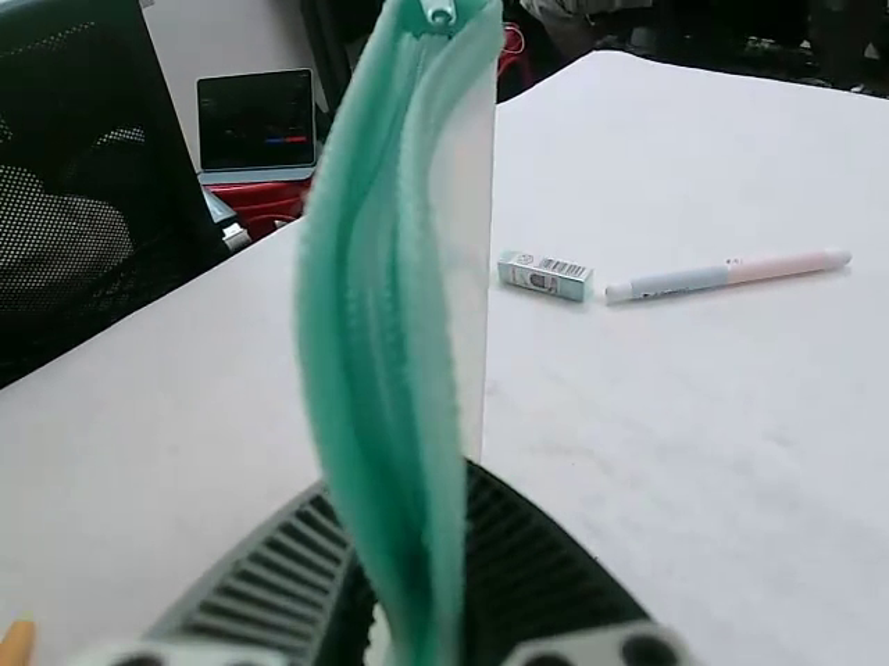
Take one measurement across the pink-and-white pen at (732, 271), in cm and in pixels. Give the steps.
Actual size: about 13.7 cm
Edge pixels: (606, 292), (850, 253)
Size in pixels = sqrt((850 - 606)^2 + (292 - 253)^2) = 247 px
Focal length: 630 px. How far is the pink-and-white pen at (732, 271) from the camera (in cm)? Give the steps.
Depth = focal length * actual size / size in pixels = 630 * 13.7 / 247 = 34.9 cm
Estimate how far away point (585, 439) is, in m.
0.297
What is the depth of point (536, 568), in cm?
9.5
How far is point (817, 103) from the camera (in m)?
0.494
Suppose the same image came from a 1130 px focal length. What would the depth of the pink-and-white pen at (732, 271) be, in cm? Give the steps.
Depth = focal length * actual size / size in pixels = 1130 * 13.7 / 247 = 62.7 cm
